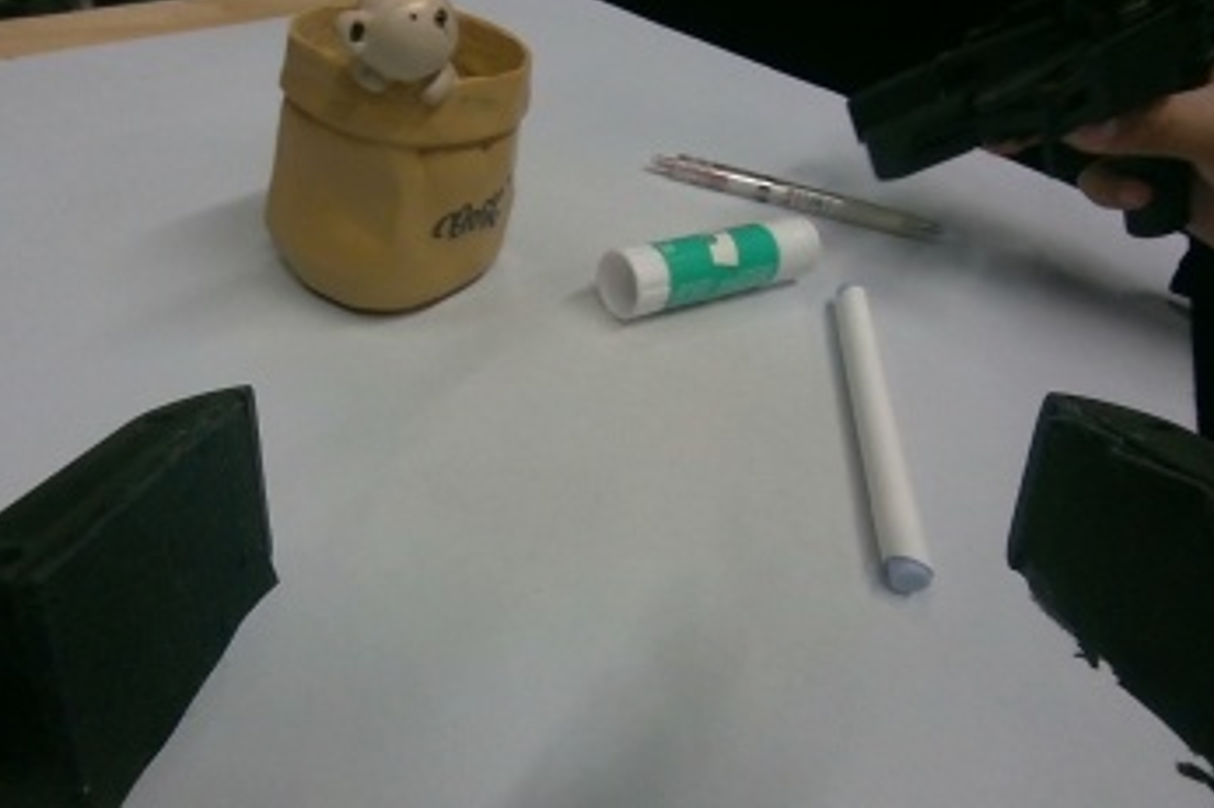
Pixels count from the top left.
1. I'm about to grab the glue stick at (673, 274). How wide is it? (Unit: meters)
0.023 m
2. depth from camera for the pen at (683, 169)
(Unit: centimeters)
37.8 cm
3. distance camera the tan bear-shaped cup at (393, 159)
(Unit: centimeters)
21.8 cm
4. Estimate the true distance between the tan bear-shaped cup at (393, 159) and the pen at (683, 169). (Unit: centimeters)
19.8 cm
